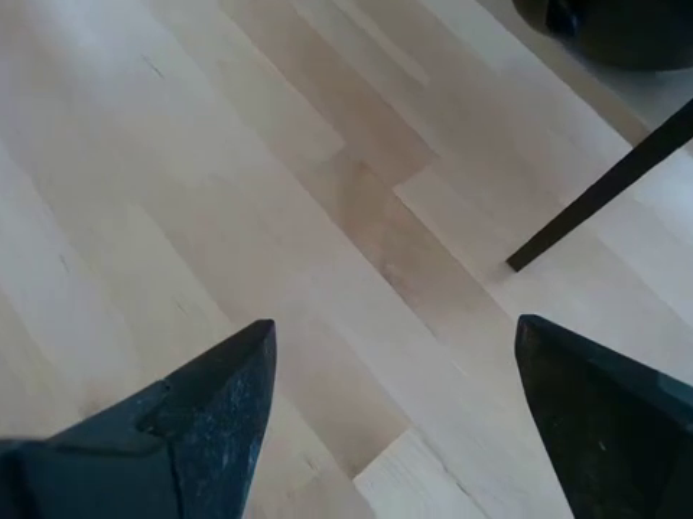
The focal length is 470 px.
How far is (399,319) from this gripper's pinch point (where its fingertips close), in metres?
0.190

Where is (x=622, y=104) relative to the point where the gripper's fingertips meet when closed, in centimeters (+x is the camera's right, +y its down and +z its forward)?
(9.8, -8.1, 7.5)

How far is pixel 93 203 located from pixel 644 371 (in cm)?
32.2

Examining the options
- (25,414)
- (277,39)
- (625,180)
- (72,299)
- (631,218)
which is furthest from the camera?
(277,39)

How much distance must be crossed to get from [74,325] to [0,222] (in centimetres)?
8.7

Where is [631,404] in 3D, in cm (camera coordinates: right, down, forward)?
(4.2, 2.1, 6.8)

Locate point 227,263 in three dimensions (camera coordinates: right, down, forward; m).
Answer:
(-0.076, 0.002, 0.302)

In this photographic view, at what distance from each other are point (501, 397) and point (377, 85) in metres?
0.243

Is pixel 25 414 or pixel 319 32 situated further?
pixel 319 32

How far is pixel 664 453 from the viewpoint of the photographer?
0.204ft

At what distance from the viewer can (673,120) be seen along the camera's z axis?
170mm

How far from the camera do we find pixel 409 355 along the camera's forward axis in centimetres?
28.9

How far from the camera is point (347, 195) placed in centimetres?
32.6

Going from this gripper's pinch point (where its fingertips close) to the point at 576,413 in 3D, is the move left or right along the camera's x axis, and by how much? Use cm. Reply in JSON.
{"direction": "right", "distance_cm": 2.8}

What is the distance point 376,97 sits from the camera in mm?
358

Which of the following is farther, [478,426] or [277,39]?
[277,39]

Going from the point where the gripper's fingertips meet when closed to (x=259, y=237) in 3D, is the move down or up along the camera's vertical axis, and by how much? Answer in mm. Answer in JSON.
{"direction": "up", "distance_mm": 34}

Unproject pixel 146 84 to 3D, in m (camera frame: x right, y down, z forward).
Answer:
(-0.147, -0.129, 0.346)

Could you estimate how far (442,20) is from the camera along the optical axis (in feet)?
1.281

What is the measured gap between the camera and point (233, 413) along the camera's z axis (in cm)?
7.6

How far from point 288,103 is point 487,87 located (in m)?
0.158

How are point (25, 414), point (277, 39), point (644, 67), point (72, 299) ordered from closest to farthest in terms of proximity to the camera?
point (644, 67)
point (25, 414)
point (72, 299)
point (277, 39)

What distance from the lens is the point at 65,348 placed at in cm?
27.5

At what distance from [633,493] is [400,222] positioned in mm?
260

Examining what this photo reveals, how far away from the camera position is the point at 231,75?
355mm

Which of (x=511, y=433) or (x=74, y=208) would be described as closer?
(x=511, y=433)

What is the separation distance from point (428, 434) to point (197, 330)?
0.151 metres
